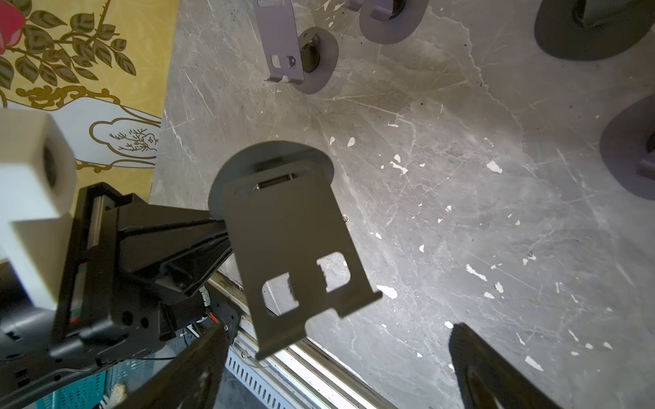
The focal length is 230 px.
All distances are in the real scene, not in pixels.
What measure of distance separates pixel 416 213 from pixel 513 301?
0.127 meters

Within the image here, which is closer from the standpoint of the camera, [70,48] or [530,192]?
[530,192]

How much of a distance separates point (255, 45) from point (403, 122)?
279mm

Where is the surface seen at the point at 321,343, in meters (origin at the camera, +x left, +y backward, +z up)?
(0.018, -0.343, -0.191)

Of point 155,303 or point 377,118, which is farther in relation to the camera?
point 377,118

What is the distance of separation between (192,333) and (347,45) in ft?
1.848

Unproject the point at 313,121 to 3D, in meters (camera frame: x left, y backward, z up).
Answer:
(0.031, -0.336, 0.114)

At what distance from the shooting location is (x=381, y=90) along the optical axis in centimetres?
29.2

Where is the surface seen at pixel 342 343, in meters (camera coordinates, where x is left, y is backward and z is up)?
(-0.011, -0.327, -0.182)

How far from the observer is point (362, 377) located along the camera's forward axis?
0.316 meters

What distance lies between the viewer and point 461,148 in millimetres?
255

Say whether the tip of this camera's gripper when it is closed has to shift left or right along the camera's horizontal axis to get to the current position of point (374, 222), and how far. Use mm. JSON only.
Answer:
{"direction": "right", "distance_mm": 52}

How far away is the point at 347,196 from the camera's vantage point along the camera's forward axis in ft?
1.038

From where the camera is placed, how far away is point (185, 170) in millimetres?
471

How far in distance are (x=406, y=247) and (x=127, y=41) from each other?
652 millimetres

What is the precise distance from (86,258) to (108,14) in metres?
0.563

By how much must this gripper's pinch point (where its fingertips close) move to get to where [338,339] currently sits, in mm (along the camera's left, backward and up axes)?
(-5, -235, -128)

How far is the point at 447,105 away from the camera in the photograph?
26.0cm

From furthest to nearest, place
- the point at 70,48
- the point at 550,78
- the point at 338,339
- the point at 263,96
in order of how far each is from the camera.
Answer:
1. the point at 70,48
2. the point at 263,96
3. the point at 338,339
4. the point at 550,78

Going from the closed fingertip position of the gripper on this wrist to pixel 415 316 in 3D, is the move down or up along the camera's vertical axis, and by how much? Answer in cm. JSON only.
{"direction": "down", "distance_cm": 7.6}

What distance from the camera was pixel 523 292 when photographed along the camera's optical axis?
0.236 m

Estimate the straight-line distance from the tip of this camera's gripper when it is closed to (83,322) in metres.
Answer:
0.124

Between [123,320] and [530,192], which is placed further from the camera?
[530,192]

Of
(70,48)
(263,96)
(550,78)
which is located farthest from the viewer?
(70,48)

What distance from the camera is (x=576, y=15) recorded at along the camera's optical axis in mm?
211

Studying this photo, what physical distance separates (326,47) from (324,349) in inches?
15.96

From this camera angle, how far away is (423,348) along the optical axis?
0.919ft
